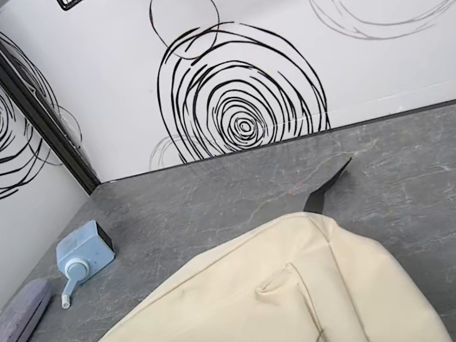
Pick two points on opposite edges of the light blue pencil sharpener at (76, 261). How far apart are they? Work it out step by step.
True size: about 7.5 cm
Edges: (58, 244), (92, 276)
Apparent size = sqrt((92 - 58)^2 + (276 - 244)^2) = 47 px
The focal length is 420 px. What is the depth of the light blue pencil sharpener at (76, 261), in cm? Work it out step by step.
Depth = focal length * true size / apparent size = 420 * 7.5 / 47 = 67.0 cm
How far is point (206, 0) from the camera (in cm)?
62.3
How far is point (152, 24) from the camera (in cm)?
68.7
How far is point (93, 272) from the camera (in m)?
0.67
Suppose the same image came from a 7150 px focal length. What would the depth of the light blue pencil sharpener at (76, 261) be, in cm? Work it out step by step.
Depth = focal length * true size / apparent size = 7150 * 7.5 / 47 = 1141.0 cm
